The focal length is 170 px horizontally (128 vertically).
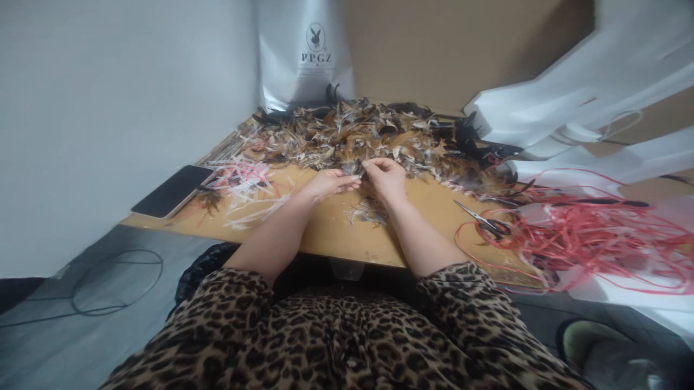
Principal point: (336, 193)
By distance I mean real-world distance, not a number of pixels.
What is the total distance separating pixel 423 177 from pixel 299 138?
35.9cm

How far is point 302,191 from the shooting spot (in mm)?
309

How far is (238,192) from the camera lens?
0.37 meters

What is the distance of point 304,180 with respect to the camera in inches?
16.62

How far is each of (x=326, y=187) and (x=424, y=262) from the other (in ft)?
0.76

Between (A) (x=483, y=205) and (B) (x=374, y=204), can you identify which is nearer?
(B) (x=374, y=204)

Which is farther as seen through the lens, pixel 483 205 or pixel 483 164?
pixel 483 164

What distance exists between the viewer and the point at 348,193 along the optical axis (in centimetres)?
41.5

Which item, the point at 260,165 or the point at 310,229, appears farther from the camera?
the point at 260,165

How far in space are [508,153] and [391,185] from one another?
544 millimetres

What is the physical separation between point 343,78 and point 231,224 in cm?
61.7

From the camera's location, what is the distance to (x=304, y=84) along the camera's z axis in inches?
18.89

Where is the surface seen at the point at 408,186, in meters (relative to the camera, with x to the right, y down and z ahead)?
(0.189, -0.023, 0.451)

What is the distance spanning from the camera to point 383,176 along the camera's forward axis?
304 millimetres

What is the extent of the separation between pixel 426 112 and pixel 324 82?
1.331 ft

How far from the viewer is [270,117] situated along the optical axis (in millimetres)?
500

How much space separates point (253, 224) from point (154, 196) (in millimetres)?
205

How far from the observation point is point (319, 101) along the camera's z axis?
21.34 inches

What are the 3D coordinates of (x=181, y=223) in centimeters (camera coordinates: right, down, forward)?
(-30.2, 7.8, 33.3)

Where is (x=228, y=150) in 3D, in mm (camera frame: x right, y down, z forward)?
(-291, -153, 463)

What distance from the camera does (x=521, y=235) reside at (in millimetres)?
380

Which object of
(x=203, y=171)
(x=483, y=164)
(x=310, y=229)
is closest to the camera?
(x=310, y=229)

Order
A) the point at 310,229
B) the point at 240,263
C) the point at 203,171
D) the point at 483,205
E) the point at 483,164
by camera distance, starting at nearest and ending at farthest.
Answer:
the point at 240,263 < the point at 310,229 < the point at 203,171 < the point at 483,205 < the point at 483,164
